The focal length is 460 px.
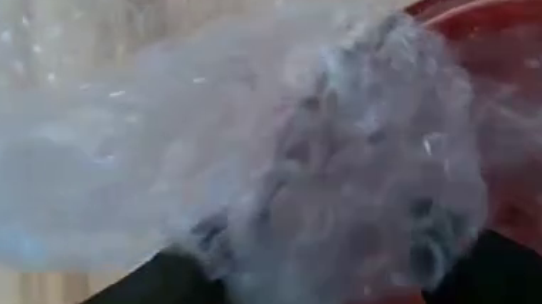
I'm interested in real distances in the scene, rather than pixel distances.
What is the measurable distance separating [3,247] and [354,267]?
140 millimetres

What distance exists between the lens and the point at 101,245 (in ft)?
0.550

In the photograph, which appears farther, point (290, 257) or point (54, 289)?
point (54, 289)

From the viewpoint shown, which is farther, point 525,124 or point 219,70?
point 219,70

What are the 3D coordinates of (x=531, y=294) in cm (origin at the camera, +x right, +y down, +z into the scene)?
(3.7, 2.0, 6.3)

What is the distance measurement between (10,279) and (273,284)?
0.131 metres

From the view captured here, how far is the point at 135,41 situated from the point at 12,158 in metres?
0.057

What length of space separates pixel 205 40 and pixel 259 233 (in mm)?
100

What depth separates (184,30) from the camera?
157 millimetres

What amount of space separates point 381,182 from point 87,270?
0.432ft

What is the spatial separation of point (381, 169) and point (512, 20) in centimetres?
3.0

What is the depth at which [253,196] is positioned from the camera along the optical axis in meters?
0.074

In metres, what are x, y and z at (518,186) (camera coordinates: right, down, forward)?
(0.044, 0.006, 0.080)

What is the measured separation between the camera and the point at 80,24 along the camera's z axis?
0.154 m

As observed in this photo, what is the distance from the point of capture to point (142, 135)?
16.0 cm

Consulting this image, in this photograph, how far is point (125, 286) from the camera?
0.214 ft

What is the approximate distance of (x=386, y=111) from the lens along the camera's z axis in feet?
0.234

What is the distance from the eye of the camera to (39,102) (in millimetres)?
157

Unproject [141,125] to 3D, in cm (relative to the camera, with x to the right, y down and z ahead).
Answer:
(-4.4, -0.9, 16.0)

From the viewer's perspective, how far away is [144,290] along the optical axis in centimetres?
6.3

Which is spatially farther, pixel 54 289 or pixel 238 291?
pixel 54 289
